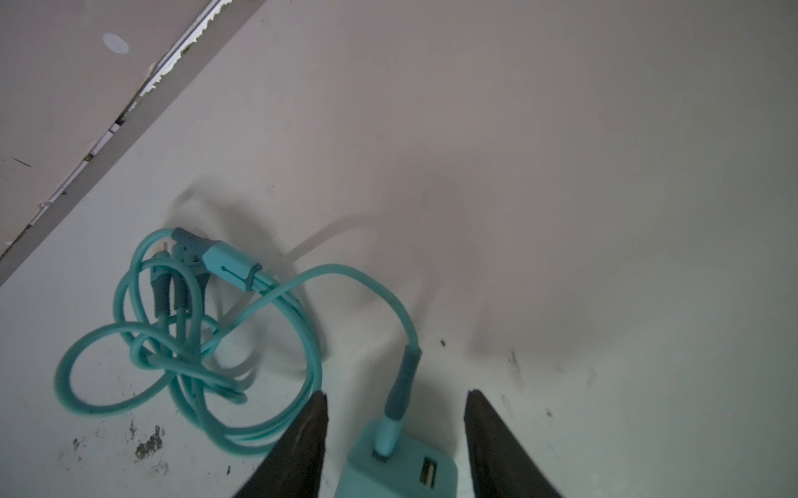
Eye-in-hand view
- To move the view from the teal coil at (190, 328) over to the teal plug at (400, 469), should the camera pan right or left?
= right
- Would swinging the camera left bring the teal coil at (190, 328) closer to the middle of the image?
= yes
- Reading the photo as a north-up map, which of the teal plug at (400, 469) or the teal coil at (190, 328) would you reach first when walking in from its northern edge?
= the teal coil
